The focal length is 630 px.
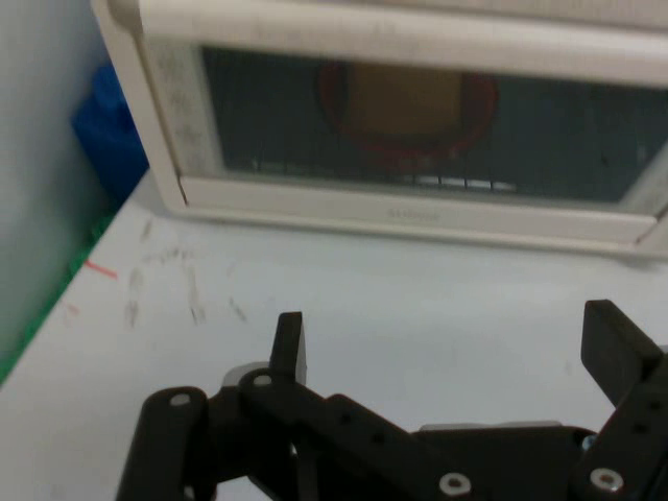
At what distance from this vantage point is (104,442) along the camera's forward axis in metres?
0.498

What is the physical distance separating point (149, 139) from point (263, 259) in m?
0.156

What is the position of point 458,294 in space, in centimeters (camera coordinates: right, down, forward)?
(11.2, 4.1, 57.1)

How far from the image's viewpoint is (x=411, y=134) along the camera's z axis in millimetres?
479

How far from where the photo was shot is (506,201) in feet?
1.750

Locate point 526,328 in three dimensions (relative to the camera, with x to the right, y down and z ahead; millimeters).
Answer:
(167, 68, 551)

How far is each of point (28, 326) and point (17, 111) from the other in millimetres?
263

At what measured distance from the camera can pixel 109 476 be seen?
48.4 centimetres

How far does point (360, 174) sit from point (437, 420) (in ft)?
0.685

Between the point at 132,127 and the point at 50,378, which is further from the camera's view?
the point at 132,127

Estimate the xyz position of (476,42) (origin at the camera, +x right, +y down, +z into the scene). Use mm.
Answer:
(70, -103, 315)

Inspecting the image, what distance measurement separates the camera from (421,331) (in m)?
0.549

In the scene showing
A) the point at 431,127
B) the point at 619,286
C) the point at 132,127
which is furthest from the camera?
the point at 132,127

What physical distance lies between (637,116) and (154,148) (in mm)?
354

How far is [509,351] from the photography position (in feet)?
1.770

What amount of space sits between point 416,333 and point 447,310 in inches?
1.45

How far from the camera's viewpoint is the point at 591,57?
1.123 feet

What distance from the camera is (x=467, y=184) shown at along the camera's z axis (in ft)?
1.710

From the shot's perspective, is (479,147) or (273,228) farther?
(273,228)

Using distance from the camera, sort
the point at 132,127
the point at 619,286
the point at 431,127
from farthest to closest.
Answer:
the point at 132,127 → the point at 619,286 → the point at 431,127

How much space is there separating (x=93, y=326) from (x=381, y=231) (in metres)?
0.268

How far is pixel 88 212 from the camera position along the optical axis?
83.0 cm

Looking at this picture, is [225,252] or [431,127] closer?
[431,127]
